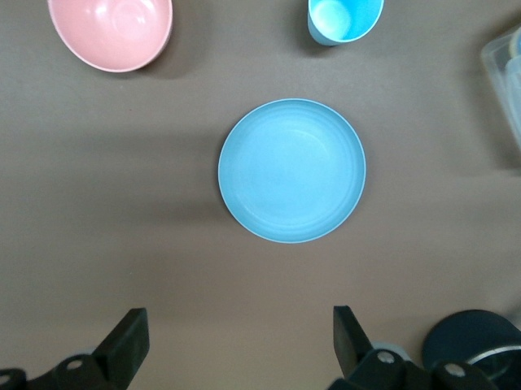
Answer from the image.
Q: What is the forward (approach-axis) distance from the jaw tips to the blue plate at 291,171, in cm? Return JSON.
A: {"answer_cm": 29.1}
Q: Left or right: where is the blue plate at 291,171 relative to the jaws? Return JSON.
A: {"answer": "right"}
